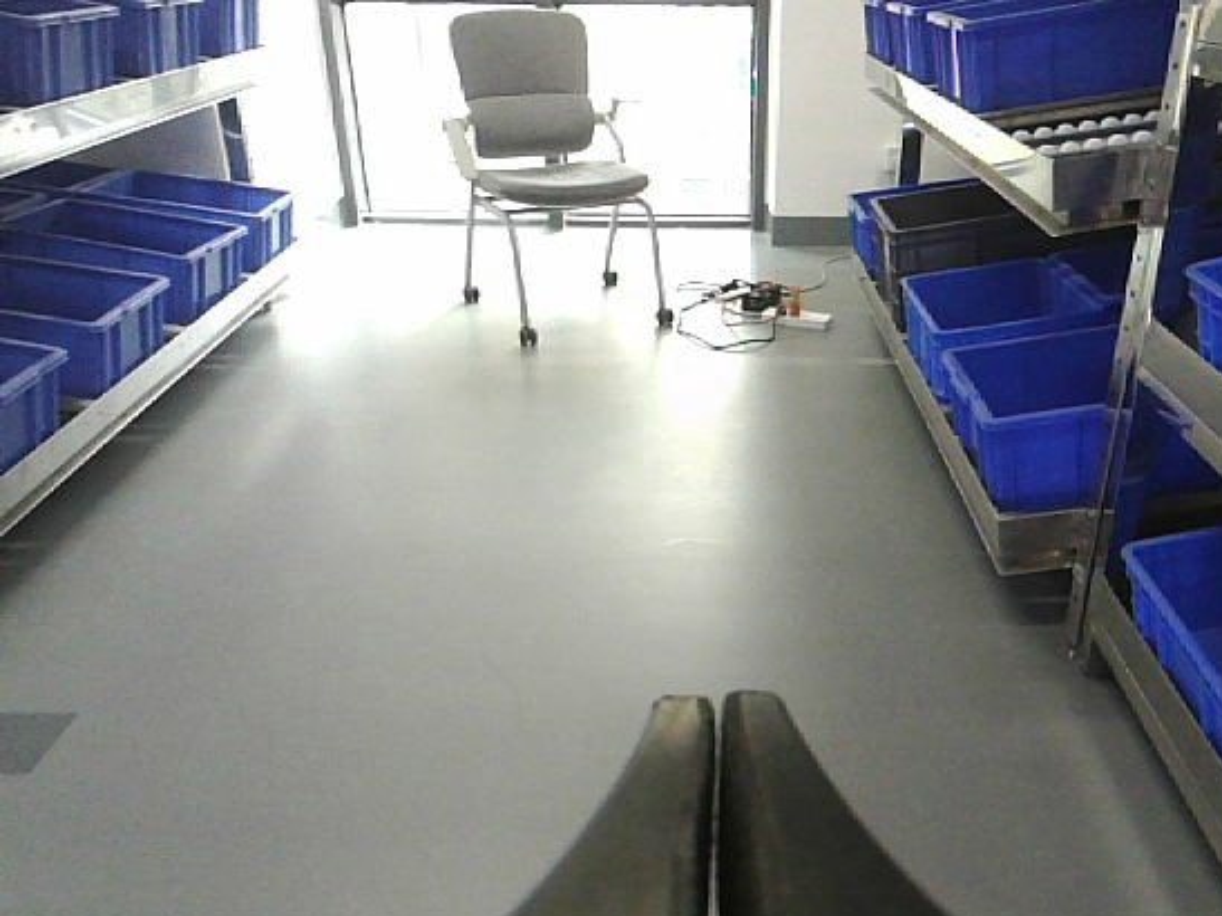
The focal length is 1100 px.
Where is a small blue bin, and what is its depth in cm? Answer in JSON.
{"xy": [56, 43], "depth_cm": 208.8}
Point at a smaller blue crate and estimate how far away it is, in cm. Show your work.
Pixel: (36, 380)
Edge pixels: (33, 345), (33, 450)
Size in the image = 450 - 345 = 105 px
Real size ≈ 19.7 cm
Distance = focal length · real size / size in the image = 1100 · 19.7 / 105 = 206.4 cm
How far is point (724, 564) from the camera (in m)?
2.10
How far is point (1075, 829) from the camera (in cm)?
144.4
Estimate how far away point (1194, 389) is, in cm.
135.3
